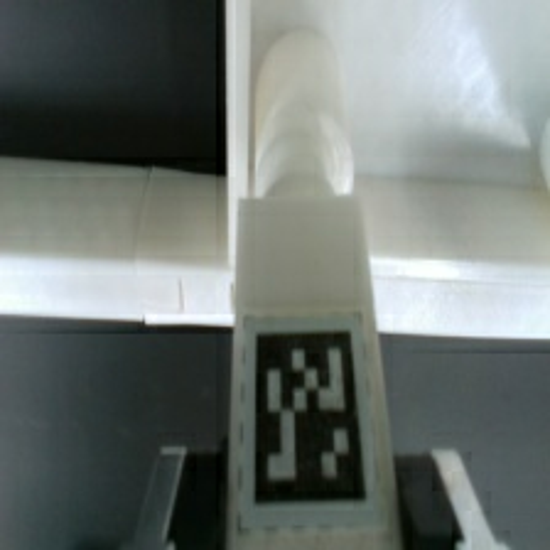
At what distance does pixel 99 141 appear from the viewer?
156mm

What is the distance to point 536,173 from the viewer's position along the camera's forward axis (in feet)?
0.53

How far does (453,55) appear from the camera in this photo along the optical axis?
14.0 cm

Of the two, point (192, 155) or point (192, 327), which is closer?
point (192, 155)

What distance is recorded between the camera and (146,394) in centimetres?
23.9

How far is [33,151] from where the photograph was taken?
0.516 ft

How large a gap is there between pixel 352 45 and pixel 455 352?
0.455 feet

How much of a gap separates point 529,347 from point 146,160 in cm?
21.8

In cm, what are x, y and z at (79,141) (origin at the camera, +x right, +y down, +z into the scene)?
(-8.0, -2.9, 15.6)

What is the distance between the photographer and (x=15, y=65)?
5.54 inches

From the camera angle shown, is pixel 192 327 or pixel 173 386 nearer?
pixel 192 327

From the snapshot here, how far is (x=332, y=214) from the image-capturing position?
8.5cm

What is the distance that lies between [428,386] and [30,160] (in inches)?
8.71

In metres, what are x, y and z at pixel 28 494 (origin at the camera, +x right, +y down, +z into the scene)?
(-0.190, 0.095, 0.293)

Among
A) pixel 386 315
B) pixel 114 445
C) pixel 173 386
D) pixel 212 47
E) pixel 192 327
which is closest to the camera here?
pixel 212 47

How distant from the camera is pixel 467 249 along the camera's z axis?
15.0 cm

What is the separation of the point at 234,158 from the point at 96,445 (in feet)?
0.67

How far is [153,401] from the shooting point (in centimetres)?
24.2

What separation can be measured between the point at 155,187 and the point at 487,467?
0.27m

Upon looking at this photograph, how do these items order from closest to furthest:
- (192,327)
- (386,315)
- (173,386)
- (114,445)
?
1. (386,315)
2. (192,327)
3. (173,386)
4. (114,445)

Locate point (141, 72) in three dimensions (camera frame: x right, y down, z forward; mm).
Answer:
(-51, -41, 143)

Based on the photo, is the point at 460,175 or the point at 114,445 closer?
the point at 460,175

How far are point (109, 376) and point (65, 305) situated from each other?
85mm
